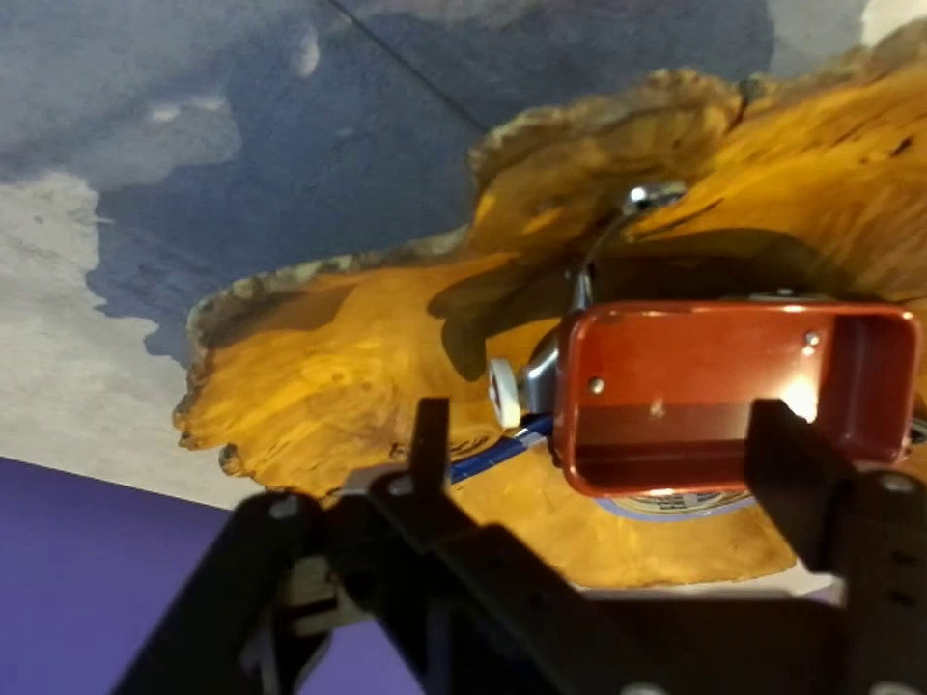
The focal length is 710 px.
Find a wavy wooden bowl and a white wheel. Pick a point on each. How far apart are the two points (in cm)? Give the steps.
Wavy wooden bowl: pixel (330, 357), depth ~ 19.5 cm
White wheel: pixel (505, 393), depth ~ 19.4 cm
Difference in the image plane ~ 4.9 cm
Depth difference = 19.5 - 19.4 = 0.1 cm
Straight-line distance = sqrt(difference in the image plane**2 + depth difference**2) = sqrt(4.9**2 + 0.1**2) = 4.9 cm
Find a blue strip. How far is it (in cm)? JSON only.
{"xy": [485, 464], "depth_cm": 22.8}
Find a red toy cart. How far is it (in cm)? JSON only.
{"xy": [697, 357], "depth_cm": 18.9}
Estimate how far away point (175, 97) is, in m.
0.16
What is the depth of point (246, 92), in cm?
16.1
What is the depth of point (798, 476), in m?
0.14
